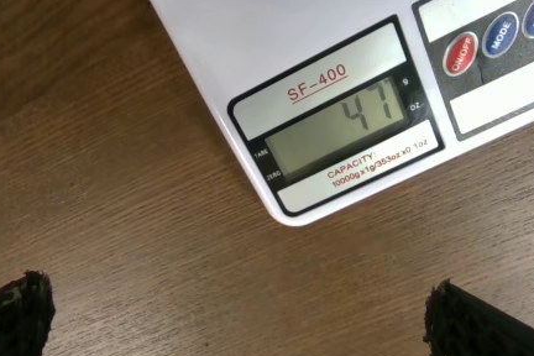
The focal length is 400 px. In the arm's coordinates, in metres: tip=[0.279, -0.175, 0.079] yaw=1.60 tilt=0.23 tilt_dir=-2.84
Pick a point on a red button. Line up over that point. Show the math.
Red button: at (461, 52)
Going straight down, the gripper lands at: (256, 202)
Offset right in the picture ≈ 0.073 m
Offset up in the picture ≈ 0.061 m
Picture right, in the arm's axes = (cos(yaw), sin(yaw)) = (cos(1.60), sin(1.60)) = (-0.029, 1.000)
Picture up, in the arm's axes = (-sin(yaw), cos(yaw)) = (-1.000, -0.029)
Move = offset right * picture right + offset up * picture up = 0.073 * (-0.029, 1.000) + 0.061 * (-1.000, -0.029) = (-0.063, 0.071) m
Target = tip + move = (0.279, -0.175) + (-0.063, 0.071) = (0.216, -0.104) m
Length of the move = sqrt((-0.063)^2 + 0.071^2) = 0.095 m
Lined up before the move (within 0.02 m)? 0.095 >= 0.02, so no
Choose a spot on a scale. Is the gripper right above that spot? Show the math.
Scale: at (378, 50)
Going straight down, the gripper lands at: (256, 202)
Offset right in the picture ≈ 0.043 m
Offset up in the picture ≈ 0.061 m
Picture right, in the arm's axes = (cos(yaw), sin(yaw)) = (cos(1.60), sin(1.60)) = (-0.029, 1.000)
Picture up, in the arm's axes = (-sin(yaw), cos(yaw)) = (-1.000, -0.029)
Move = offset right * picture right + offset up * picture up = 0.043 * (-0.029, 1.000) + 0.061 * (-1.000, -0.029) = (-0.062, 0.041) m
Target = tip + move = (0.279, -0.175) + (-0.062, 0.041) = (0.217, -0.134) m
Length of the move = sqrt((-0.062)^2 + 0.041^2) = 0.074 m
Lined up (within 0.02 m)? 0.074 >= 0.02, so no
